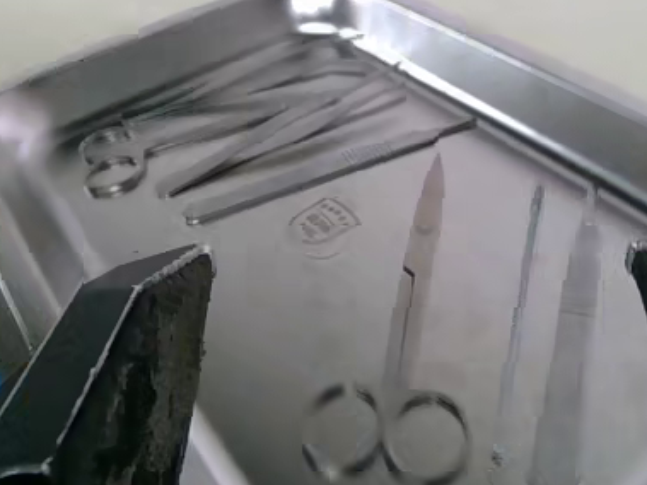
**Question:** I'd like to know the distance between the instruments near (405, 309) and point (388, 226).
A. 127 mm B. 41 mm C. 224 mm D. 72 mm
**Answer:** B

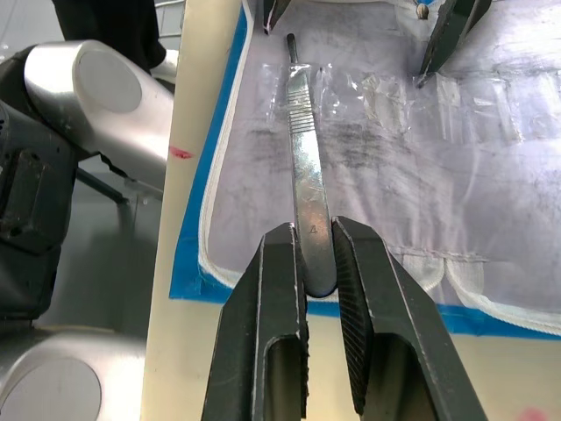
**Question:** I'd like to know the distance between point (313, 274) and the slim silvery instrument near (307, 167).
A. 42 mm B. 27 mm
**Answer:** A

